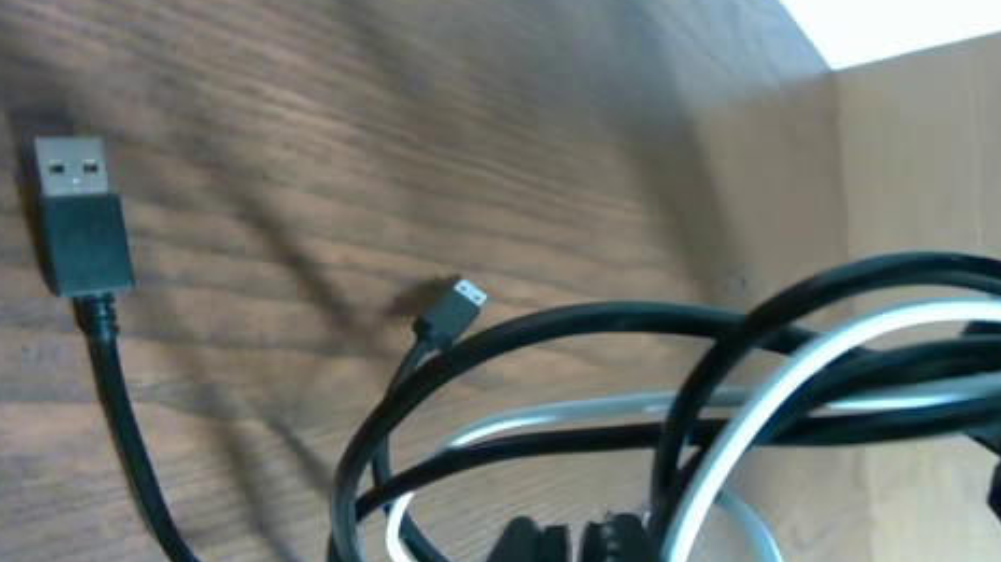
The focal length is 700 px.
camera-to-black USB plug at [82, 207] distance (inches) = 6
